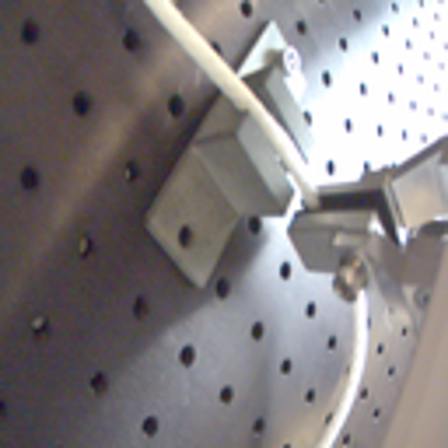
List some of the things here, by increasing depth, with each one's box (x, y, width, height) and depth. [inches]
white cable: [144, 0, 174, 206]; 4.6 in
metal bracket: [147, 24, 157, 263]; 5.0 in

